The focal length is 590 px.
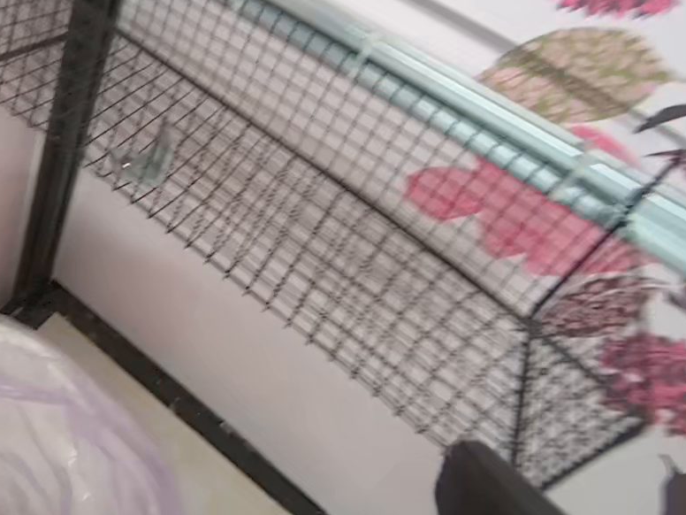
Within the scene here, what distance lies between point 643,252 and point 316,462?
35.4 cm

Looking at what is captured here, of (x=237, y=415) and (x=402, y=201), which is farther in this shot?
(x=237, y=415)

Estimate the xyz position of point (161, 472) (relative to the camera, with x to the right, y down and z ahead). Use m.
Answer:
(-0.081, 0.088, 0.267)

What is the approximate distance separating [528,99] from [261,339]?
12.40 inches

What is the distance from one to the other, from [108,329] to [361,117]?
38.3cm

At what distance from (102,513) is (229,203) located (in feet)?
0.931

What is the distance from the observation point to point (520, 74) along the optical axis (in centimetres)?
40.9

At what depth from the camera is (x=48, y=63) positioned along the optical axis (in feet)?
1.431

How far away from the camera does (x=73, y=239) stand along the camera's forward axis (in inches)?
23.99

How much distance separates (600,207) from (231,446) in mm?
423

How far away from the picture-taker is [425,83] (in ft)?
1.307

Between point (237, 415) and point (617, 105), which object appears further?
point (237, 415)

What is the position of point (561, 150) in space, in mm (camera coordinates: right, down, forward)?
(119, -62, 396)

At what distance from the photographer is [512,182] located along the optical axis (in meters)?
0.452

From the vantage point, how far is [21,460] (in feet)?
1.027

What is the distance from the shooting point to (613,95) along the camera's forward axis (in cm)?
40.4

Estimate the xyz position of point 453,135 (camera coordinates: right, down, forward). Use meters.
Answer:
(0.065, -0.074, 0.409)

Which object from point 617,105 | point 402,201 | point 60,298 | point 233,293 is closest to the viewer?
point 617,105

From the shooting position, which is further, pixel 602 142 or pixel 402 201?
pixel 402 201

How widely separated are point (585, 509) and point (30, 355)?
0.474 metres

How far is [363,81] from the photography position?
405mm

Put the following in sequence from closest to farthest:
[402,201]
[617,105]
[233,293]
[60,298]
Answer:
1. [617,105]
2. [402,201]
3. [233,293]
4. [60,298]

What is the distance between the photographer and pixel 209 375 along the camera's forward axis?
648mm
